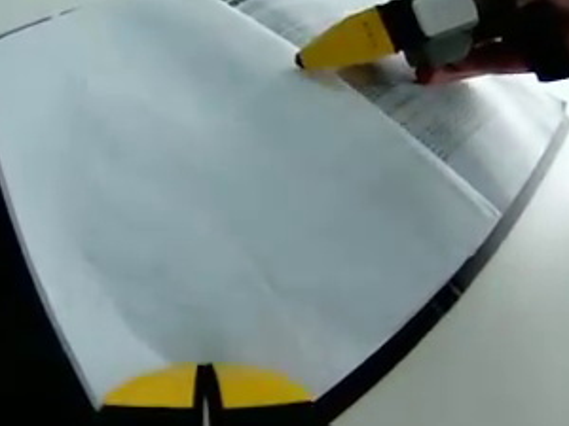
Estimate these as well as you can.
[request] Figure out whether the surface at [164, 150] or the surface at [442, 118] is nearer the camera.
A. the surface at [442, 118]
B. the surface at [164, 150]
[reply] B
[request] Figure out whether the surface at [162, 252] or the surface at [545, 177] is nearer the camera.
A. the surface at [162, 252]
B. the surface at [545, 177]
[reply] A
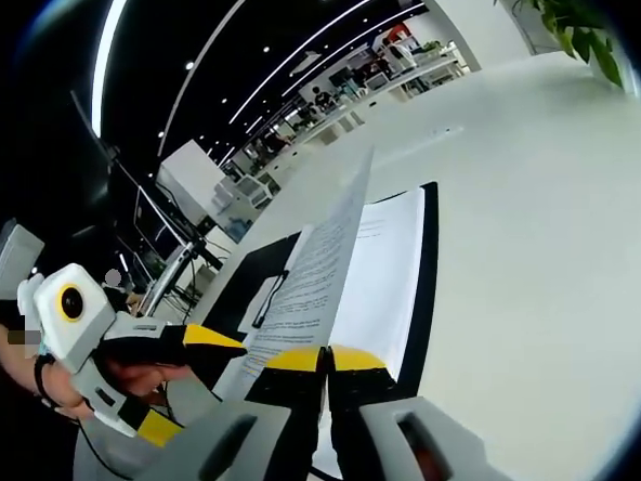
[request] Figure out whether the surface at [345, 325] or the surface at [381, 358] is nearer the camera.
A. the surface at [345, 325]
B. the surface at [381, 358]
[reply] B
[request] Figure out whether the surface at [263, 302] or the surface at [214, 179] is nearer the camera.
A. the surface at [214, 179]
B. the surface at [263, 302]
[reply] B
